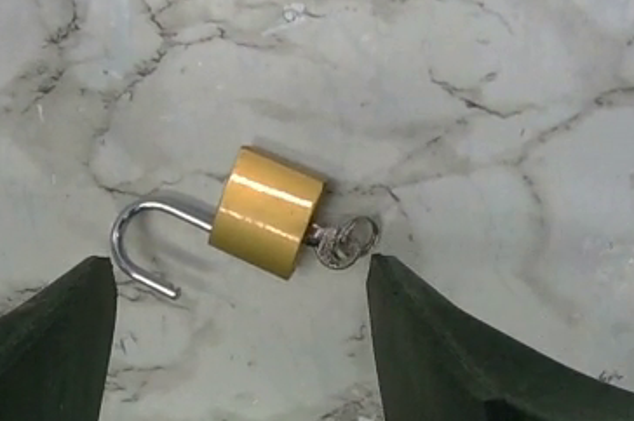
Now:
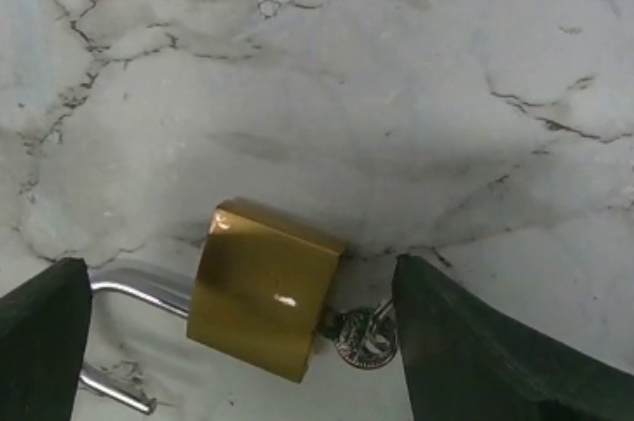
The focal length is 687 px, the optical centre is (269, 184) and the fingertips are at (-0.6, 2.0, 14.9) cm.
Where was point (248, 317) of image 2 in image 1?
[252, 234]
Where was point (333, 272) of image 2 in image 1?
[316, 202]
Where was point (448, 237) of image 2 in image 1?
[399, 179]
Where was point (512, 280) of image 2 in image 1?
[441, 213]
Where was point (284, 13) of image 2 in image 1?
[300, 19]
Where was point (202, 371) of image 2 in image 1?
[214, 278]
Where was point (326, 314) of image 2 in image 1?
[310, 230]
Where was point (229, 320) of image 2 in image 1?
[238, 236]
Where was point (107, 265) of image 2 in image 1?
[152, 193]
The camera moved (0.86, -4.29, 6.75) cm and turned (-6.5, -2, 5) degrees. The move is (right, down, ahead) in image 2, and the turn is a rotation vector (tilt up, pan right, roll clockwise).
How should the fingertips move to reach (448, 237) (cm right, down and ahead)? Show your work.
Match in image 1: (399, 179)
Lens distortion: small
Corrected for the turn = (399, 179) rotated by (6.5, 2, -5) degrees = (421, 88)
Disparity in y = 88 - 237 = -149 px
Pixels from centre = 88 - 184 = -96 px
Depth = (focal length × move down - pixels from centre × move ahead) / disparity = (687 × (-4.29) - (-96) × 6.75) / (-149) = (-2947.23 - (-648)) / (-149) = -2299.23 / (-149) = 15.4 cm
Right of the camera = (x - centre x) × depth / focal length = (448 - 269) × 15.4 / 687 = 4.0 cm
Down from the camera = (y - centre y) × depth / focal length = (237 - 184) × 15.4 / 687 = 1.2 cm
Offset = (right, down, depth) - fingertips = (4.0, 1.2, 15.4) - (-0.6, 2.0, 14.9) = (4.6, -0.8, 0.5) cm
Would the fingertips close on that exact spot? maybe
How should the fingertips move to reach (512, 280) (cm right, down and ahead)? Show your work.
Match in image 1: (441, 213)
Lens distortion: small
Corrected for the turn = (441, 213) rotated by (6.5, 2, -5) degrees = (466, 119)
Disparity in y = 119 - 280 = -161 px
Pixels from centre = 119 - 184 = -65 px
Depth = (focal length × move down - pixels from centre × move ahead) / disparity = (687 × (-4.29) - (-65) × 6.75) / (-161) = (-2947.23 - (-438.75)) / (-161) = -2508.48 / (-161) = 15.6 cm
Right of the camera = (x - centre x) × depth / focal length = (512 - 269) × 15.6 / 687 = 5.5 cm
Down from the camera = (y - centre y) × depth / focal length = (280 - 184) × 15.6 / 687 = 2.2 cm
Offset = (right, down, depth) - fingertips = (5.5, 2.2, 15.6) - (-0.6, 2.0, 14.9) = (6.1, 0.2, 0.7) cm
Would the fingertips close on that exact spot? no
